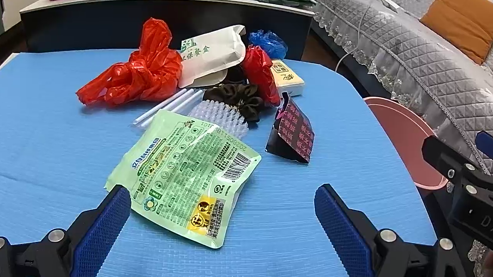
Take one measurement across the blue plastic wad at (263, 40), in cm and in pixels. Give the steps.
Actual size ≈ 6.7 cm
Opposite edges: (252, 32), (286, 55)
Size in pixels = √((286 − 252)² + (55 − 32)²) = 41 px
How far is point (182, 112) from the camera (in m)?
0.277
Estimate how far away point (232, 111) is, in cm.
23.7
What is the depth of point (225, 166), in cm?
20.3
